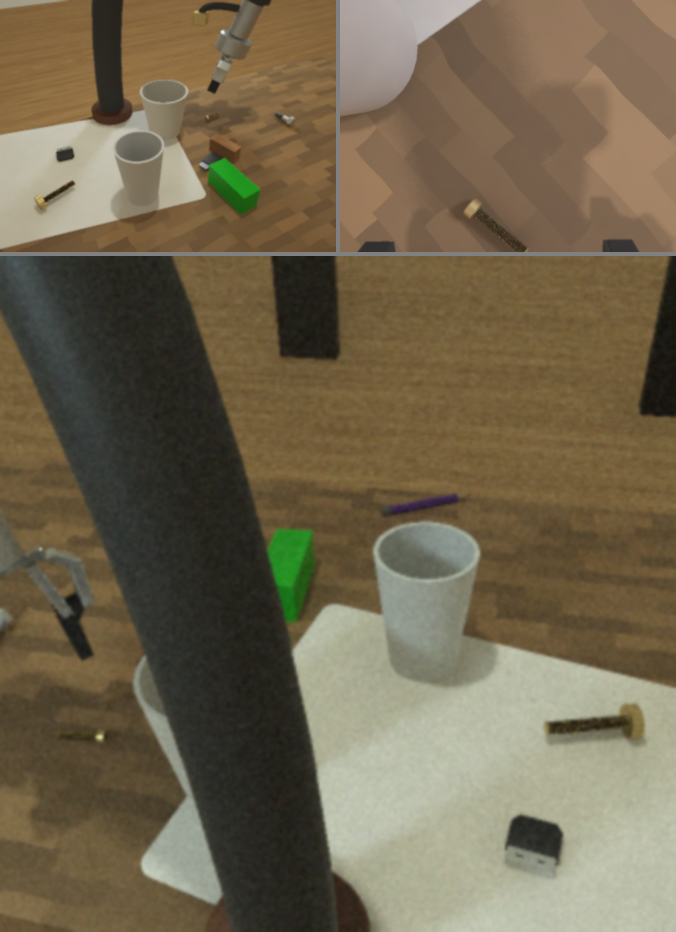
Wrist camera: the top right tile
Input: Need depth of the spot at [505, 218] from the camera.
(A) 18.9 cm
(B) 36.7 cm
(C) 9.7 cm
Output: (A)
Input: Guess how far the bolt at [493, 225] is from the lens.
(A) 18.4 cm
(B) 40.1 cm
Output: (A)
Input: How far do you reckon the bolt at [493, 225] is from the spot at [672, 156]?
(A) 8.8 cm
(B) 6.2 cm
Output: (A)
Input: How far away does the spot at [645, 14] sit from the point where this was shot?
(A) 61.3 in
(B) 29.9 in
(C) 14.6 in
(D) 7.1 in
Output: (D)
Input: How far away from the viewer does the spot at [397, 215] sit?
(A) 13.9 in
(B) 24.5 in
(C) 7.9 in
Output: (C)
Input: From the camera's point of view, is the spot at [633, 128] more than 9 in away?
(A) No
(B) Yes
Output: (A)
